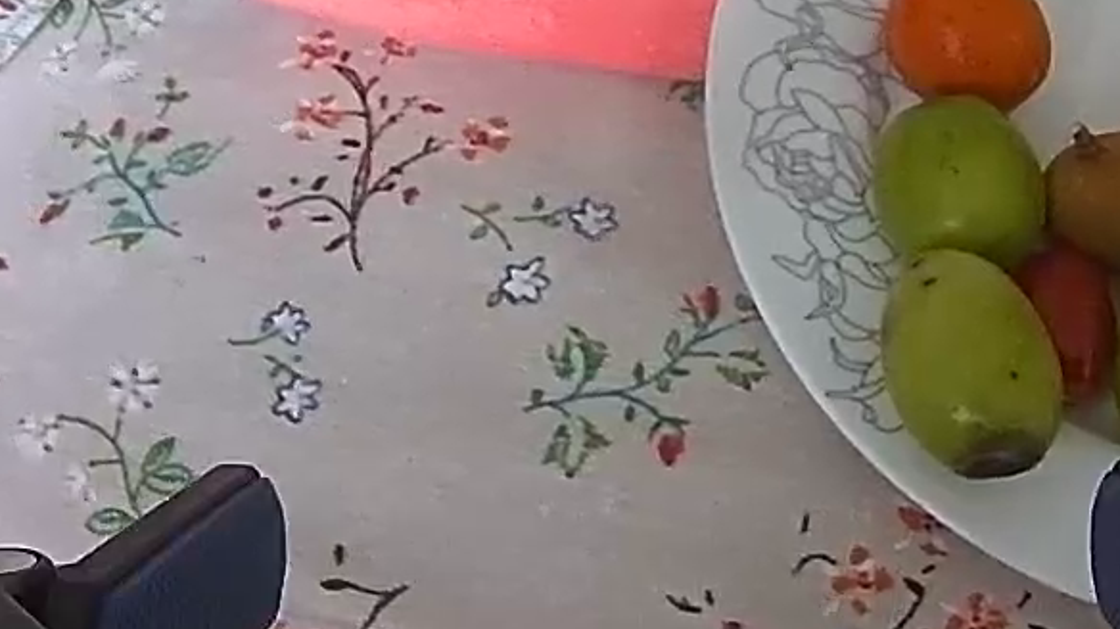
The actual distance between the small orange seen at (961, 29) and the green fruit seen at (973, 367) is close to 67 mm.
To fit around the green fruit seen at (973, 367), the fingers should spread 26 mm.
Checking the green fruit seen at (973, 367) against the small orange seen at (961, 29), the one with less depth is the green fruit.
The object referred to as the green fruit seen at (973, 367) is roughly 37 mm long.
